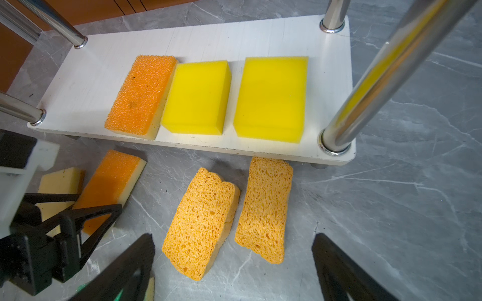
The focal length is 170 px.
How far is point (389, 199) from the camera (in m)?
0.205
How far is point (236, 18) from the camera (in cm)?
37.0
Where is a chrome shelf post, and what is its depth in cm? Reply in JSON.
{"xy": [378, 78], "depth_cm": 8.7}
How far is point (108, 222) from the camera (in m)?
0.234
